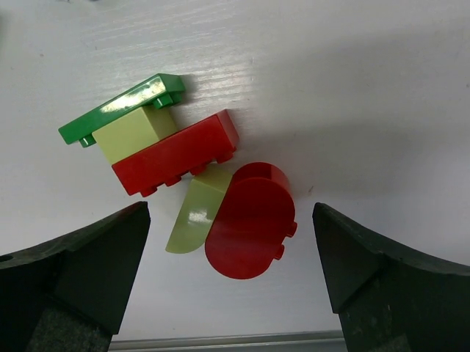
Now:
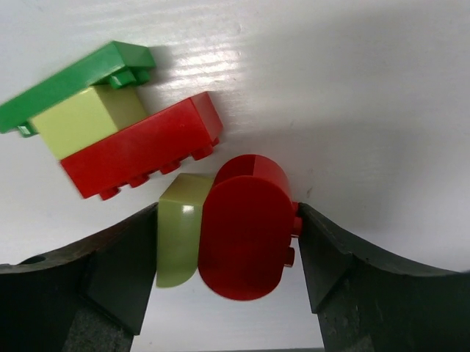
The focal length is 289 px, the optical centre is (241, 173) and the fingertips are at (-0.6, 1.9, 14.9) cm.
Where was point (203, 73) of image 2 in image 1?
[222, 95]
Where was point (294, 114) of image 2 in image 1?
[299, 125]
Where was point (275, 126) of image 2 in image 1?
[281, 136]
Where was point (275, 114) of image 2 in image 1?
[281, 126]
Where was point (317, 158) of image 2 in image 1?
[317, 161]
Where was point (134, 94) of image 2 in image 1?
[167, 112]
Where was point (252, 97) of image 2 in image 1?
[263, 113]
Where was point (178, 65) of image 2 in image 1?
[202, 89]
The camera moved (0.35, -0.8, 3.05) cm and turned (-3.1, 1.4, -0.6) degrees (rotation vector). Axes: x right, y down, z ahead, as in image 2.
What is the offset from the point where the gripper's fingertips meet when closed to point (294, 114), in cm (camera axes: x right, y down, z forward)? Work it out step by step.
Match in image 1: (299, 125)
Lens distortion: small
Corrected for the turn = (299, 125) rotated by (3.1, -1.4, 0.6) degrees = (293, 110)
Parallax in y = 110 - 114 = -4 px, too small to triangulate
Depth by eye ≈ 13.4 cm
Right of the camera = (x - centre x) · depth / focal length = (294 - 241) · 13.4 / 289 = 2.5 cm
Down from the camera = (y - centre y) · depth / focal length = (114 - 173) · 13.4 / 289 = -2.7 cm
Offset = (right, down, depth) - fingertips = (2.5, -2.7, 13.4) - (-0.6, 1.9, 14.9) = (3.1, -4.6, -1.5) cm
Would closing now pinch that exact spot? no
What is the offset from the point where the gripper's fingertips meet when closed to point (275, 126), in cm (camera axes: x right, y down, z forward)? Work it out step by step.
Match in image 1: (281, 136)
Lens distortion: small
Corrected for the turn = (281, 136) rotated by (3.1, -1.4, 0.6) degrees = (275, 121)
Parallax in y = 121 - 126 = -5 px, too small to triangulate
Depth by eye ≈ 13.7 cm
Right of the camera = (x - centre x) · depth / focal length = (275 - 241) · 13.7 / 289 = 1.6 cm
Down from the camera = (y - centre y) · depth / focal length = (126 - 173) · 13.7 / 289 = -2.2 cm
Offset = (right, down, depth) - fingertips = (1.6, -2.2, 13.7) - (-0.6, 1.9, 14.9) = (2.2, -4.1, -1.2) cm
Would closing now pinch that exact spot? no
